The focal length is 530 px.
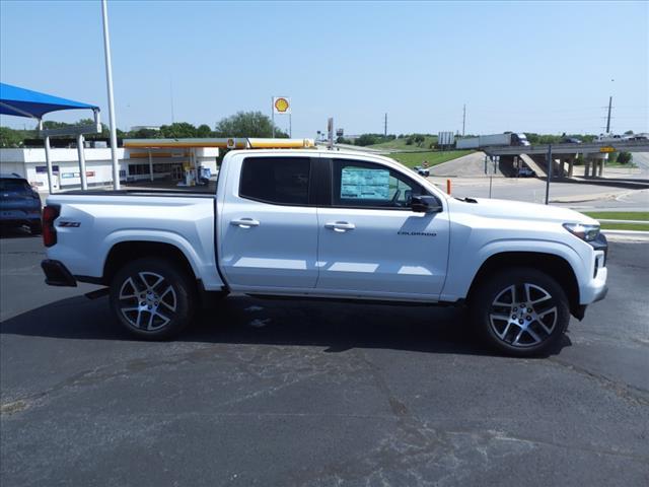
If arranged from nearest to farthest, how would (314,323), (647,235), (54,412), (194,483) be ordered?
(194,483)
(54,412)
(314,323)
(647,235)

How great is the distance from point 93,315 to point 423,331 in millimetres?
3772

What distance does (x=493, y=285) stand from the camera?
4.75 metres

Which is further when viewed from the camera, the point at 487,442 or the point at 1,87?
the point at 1,87

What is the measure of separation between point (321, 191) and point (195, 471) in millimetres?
2694

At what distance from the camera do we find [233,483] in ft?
9.78

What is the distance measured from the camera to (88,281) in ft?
17.2

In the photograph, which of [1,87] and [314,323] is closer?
[314,323]

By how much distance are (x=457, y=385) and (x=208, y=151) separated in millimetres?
49444

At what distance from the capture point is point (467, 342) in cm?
521

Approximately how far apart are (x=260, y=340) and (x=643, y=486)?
11.0ft

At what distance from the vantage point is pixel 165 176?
49.6m

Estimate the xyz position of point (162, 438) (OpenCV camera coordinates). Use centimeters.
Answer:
(-105, 127, 344)

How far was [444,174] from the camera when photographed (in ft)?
243

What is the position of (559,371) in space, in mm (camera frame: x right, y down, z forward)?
(2003, 1095, 4527)

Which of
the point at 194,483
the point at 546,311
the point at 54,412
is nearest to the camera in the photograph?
the point at 194,483

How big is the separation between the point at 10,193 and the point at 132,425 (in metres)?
11.0

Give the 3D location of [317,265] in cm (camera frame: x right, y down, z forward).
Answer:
(-6, 20, 489)

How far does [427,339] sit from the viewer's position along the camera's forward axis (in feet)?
17.3

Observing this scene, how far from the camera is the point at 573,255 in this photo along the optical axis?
4625mm

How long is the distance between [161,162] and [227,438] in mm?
47452

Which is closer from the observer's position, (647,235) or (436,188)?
(436,188)

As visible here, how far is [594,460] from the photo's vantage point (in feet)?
10.5
